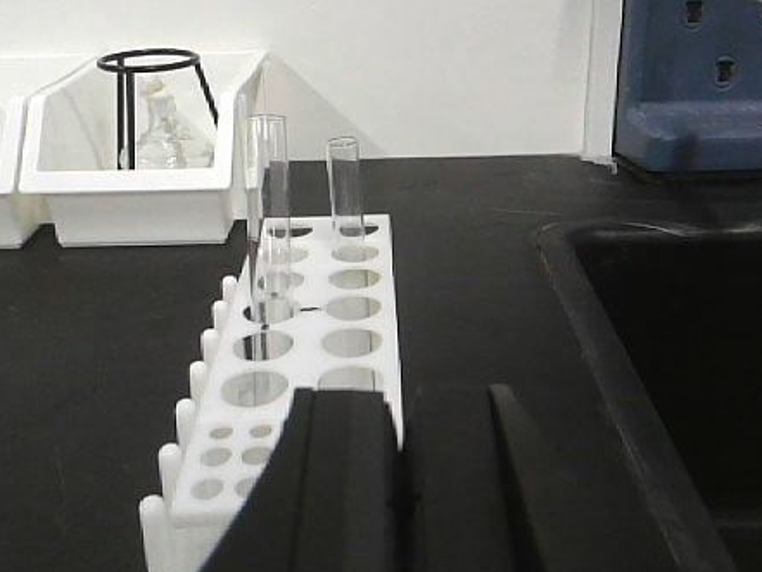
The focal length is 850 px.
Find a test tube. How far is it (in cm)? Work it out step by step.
Location: (346, 196)
Edge pixels: (341, 137), (350, 259)
Span in pixels = √((350 - 341)² + (259 - 137)²) = 122 px
Physical span ≈ 5.8 cm
Depth = focal length × physical span / span in pixels = 850 × 5.8 / 122 = 40.4 cm
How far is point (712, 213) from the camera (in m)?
0.699
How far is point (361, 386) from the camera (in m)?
0.304
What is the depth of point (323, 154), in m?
0.858
